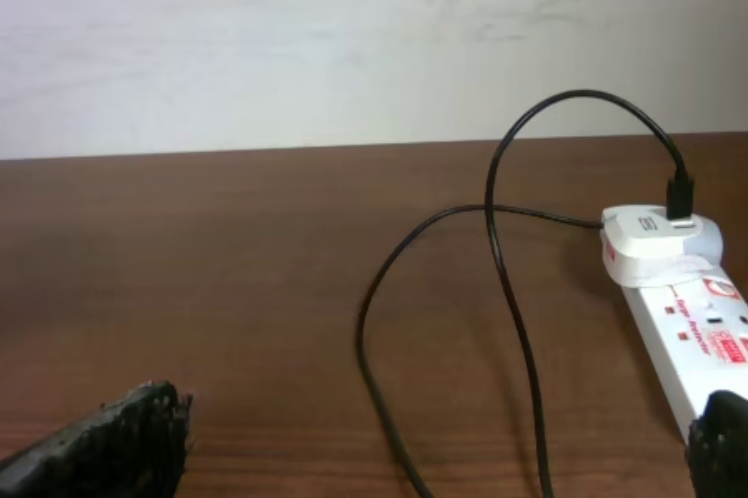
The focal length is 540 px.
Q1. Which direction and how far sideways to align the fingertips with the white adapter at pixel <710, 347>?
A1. Roughly 5.7 in right for the white adapter at pixel <710, 347>.

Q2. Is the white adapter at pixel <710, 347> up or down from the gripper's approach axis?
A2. To aim directly at the white adapter at pixel <710, 347>, the end effector must shift, in its own frame, down.

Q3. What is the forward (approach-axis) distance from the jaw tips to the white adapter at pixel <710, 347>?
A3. The white adapter at pixel <710, 347> is 6.6 in ahead.

